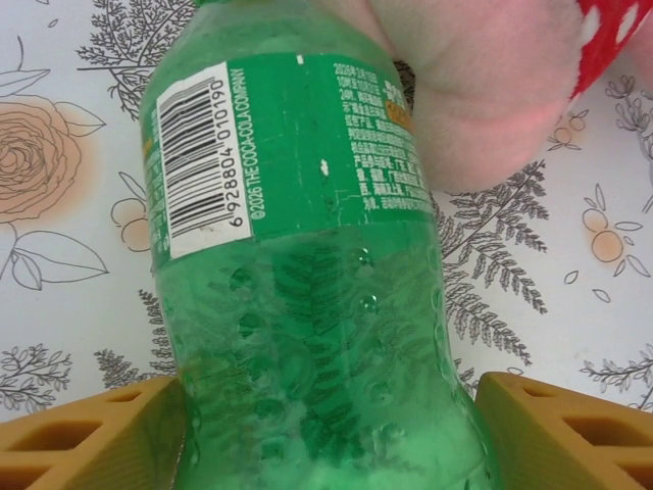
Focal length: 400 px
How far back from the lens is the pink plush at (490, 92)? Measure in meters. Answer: 0.096 meters
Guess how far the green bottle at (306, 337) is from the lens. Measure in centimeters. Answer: 6.4 centimeters
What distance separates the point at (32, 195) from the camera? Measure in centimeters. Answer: 11.6 centimeters
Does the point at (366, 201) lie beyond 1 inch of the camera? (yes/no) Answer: yes
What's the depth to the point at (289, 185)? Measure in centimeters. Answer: 6.5 centimeters
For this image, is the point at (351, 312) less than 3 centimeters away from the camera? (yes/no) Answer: no
